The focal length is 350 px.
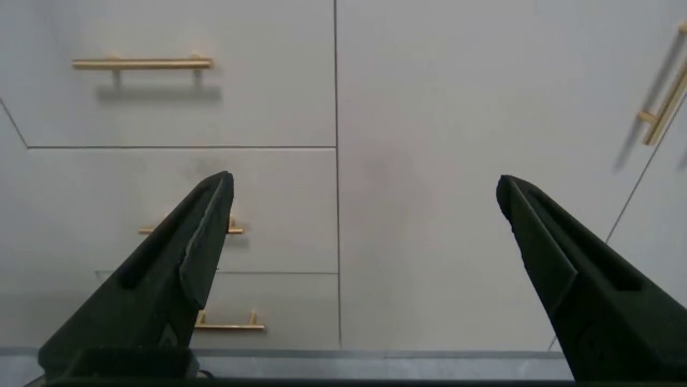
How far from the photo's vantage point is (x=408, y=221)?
0.52 m

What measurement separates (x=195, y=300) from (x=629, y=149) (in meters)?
0.55

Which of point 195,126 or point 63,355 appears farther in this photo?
point 195,126

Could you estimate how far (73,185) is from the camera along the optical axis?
475 mm

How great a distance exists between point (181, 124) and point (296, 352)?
1.825 ft

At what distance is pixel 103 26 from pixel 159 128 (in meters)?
0.12

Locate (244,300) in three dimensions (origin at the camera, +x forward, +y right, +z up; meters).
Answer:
(0.635, -0.177, -0.194)

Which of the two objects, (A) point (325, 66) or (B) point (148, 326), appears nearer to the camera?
(B) point (148, 326)

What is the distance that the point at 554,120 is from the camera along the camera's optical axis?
42.7 centimetres

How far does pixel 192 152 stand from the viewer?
0.45 metres

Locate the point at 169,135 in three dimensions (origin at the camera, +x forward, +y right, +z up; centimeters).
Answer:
(42.9, -21.2, 7.1)

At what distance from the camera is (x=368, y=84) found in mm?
394

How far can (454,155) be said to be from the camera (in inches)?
17.81

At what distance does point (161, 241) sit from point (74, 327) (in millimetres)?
27

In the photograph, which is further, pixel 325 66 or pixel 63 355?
pixel 325 66

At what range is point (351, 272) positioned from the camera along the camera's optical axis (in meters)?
0.59

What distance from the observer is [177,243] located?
3.55 inches

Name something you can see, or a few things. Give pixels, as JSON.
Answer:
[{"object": "drawer fronts", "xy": [172, 204]}]
